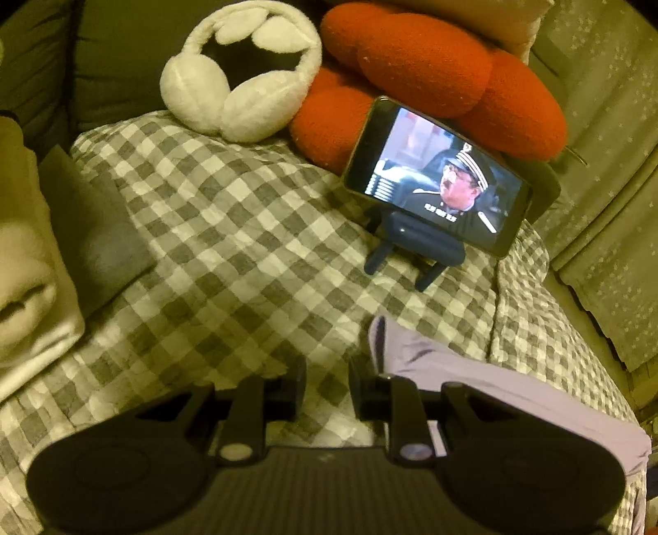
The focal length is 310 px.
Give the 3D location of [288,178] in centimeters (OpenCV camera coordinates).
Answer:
(-3.4, -10.3, 27.0)

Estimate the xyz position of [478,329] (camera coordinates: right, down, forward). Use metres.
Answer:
(0.146, 0.038, 0.266)

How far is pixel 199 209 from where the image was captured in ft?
0.766

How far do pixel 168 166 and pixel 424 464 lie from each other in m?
0.282

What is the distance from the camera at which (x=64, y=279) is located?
112 millimetres

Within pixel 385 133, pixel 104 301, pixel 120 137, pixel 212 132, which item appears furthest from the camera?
pixel 212 132

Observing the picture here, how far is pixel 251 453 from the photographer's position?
63mm

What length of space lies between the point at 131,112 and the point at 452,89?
1.189 feet

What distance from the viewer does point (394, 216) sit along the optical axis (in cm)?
22.4

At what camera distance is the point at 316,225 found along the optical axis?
0.259 metres

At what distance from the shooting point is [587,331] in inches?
55.15

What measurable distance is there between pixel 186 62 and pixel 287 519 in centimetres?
34.6

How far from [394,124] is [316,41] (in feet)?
0.535

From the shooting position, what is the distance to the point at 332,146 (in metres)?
0.283

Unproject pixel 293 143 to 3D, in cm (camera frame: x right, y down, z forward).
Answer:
(-3.9, -17.9, 34.3)

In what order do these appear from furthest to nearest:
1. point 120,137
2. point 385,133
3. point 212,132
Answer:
point 212,132 > point 120,137 > point 385,133

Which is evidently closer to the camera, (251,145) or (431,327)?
(431,327)

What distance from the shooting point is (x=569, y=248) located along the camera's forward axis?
1.435 metres

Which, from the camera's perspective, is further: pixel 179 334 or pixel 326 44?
pixel 326 44

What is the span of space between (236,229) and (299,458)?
20.2 cm

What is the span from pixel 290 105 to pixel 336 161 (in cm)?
7.5

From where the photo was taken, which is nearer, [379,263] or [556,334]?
[379,263]

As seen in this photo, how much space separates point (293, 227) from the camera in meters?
0.251
